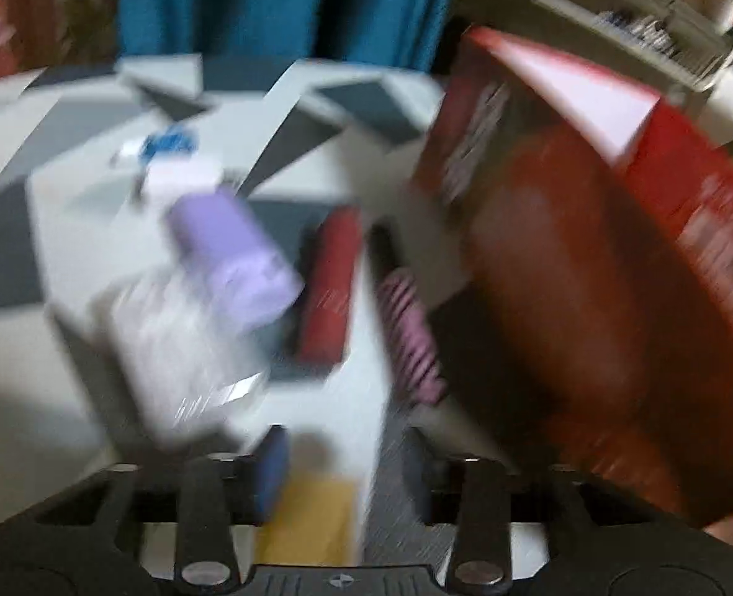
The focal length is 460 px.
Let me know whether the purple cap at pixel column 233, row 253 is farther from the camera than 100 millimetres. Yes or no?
Yes

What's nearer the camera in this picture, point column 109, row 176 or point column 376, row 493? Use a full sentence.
Between point column 109, row 176 and point column 376, row 493, the one that comes first in depth is point column 376, row 493.

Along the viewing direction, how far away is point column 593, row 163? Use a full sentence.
From the viewpoint of this photo, point column 593, row 163 is 183 millimetres away.

